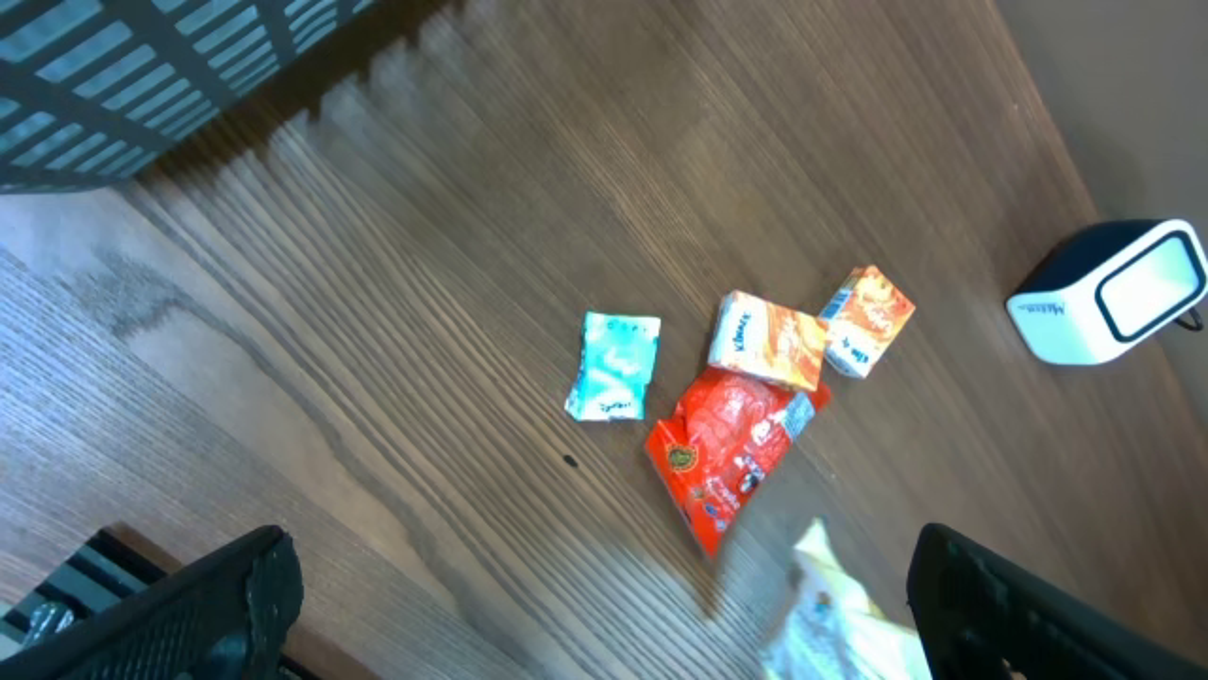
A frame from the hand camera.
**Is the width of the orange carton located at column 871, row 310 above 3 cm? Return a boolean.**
True

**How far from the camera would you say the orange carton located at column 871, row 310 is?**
Roughly 46.7 cm.

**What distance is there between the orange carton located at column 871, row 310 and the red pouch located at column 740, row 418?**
It comes to 13.9 cm.

